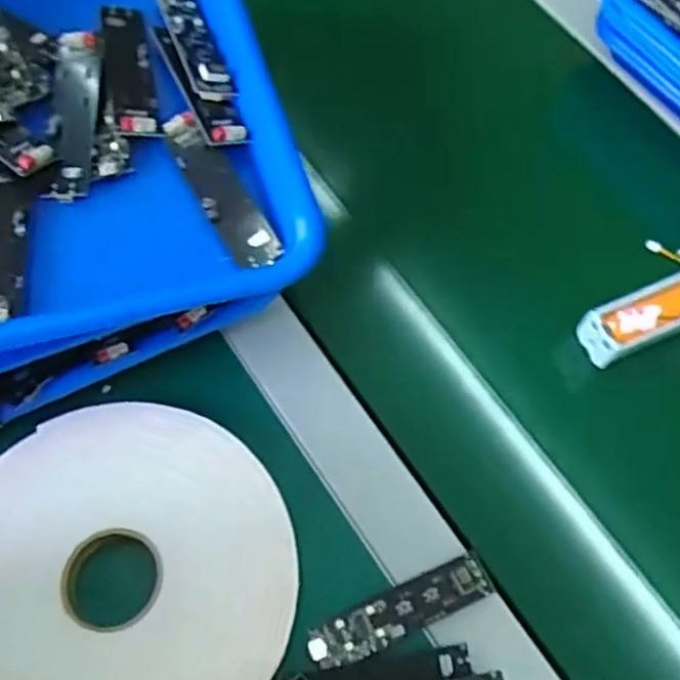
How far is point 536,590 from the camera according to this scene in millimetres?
1216

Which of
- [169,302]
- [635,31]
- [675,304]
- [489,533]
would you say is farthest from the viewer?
[489,533]

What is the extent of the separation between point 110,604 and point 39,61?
275 millimetres

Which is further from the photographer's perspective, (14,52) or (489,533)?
(489,533)

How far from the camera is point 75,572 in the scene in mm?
327

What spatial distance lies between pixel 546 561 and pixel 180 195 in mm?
1074

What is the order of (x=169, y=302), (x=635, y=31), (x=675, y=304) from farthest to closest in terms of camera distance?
(x=635, y=31) > (x=675, y=304) > (x=169, y=302)

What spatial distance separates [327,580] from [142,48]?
297 millimetres

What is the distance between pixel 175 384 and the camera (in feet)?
1.32

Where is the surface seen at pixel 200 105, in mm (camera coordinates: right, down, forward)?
(-72, -121, 355)

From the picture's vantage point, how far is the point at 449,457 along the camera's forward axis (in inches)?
44.15

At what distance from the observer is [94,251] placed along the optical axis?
32.4 centimetres

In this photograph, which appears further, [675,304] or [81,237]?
[675,304]

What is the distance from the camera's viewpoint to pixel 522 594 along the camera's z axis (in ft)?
3.95

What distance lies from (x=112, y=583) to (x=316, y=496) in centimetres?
10.7

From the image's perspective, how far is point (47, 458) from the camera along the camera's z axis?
0.35 meters

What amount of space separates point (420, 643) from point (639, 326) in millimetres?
210

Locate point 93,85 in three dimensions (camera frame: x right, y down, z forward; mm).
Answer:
(-127, -131, 355)

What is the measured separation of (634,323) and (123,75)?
31.0 centimetres

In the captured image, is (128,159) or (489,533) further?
(489,533)

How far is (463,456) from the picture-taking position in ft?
3.74

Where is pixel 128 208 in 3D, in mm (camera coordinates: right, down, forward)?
(-104, -65, 338)

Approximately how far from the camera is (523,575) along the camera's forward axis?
1203 mm
